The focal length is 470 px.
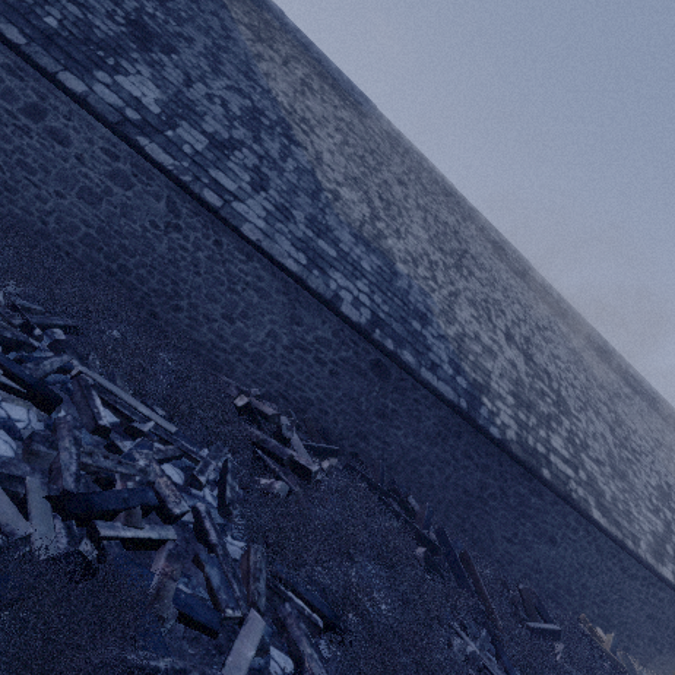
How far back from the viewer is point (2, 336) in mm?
5527

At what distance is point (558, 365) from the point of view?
51.9 feet

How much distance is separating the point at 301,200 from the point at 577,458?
35.1ft

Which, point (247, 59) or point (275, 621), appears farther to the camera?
point (247, 59)

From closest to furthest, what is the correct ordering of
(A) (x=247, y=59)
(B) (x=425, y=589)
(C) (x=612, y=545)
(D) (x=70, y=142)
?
(B) (x=425, y=589) < (D) (x=70, y=142) < (A) (x=247, y=59) < (C) (x=612, y=545)

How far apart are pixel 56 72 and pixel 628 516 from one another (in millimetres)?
17915

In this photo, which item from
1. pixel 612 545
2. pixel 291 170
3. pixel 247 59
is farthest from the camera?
pixel 612 545

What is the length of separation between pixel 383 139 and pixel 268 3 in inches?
219

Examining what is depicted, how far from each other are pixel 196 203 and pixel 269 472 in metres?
5.48

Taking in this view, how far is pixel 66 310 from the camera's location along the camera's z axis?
7.47 m

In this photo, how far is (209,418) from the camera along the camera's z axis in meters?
7.06

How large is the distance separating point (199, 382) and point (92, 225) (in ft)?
12.2

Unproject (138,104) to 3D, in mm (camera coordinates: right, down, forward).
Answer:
(-3905, -4610, 9013)

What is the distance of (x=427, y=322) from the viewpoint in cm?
1188

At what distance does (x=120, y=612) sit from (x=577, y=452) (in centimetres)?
1350

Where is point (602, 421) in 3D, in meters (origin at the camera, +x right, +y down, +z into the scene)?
(9.24, 2.86, 16.08)

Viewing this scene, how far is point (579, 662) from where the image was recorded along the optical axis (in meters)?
10.2

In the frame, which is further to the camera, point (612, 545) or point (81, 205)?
point (612, 545)

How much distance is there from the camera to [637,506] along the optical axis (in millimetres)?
14696

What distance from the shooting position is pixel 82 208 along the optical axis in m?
8.88

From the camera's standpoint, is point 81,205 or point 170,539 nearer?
point 170,539

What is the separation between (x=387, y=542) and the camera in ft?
26.5

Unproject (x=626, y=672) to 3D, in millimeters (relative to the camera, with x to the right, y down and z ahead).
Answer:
(7051, 8068, 11868)
